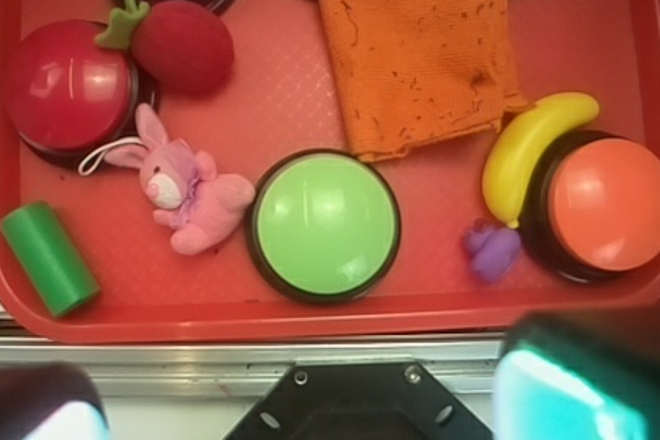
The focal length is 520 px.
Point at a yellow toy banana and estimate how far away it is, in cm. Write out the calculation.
Location: (534, 152)
Opposite edges: (488, 209), (571, 93)
Apparent span = √((571 − 488)² + (209 − 93)²) = 143 px
Physical span ≈ 8.0 cm
Distance from the camera = focal length × physical span ÷ apparent span = 520 × 8.0 ÷ 143 = 29.1 cm
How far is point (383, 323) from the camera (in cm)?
29.2
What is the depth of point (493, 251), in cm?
27.9
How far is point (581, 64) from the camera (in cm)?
30.9
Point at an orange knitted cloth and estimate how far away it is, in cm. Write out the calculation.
Location: (424, 60)
Opposite edges: (334, 73), (511, 43)
Apparent span = √((511 − 334)² + (73 − 43)²) = 180 px
Physical span ≈ 9.9 cm
Distance from the camera = focal length × physical span ÷ apparent span = 520 × 9.9 ÷ 180 = 28.6 cm
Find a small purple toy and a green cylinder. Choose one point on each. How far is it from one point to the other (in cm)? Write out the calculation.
Small purple toy: pixel (490, 248), depth ≈ 28.0 cm
Green cylinder: pixel (52, 257), depth ≈ 28.2 cm
Offset across the image ≈ 24.1 cm
Depth offset = 28.2 − 28.0 = 0.2 cm
Straight-line distance = √(offset across the image² + depth offset²) = √(24.1² + 0.2²) = 24.1 cm
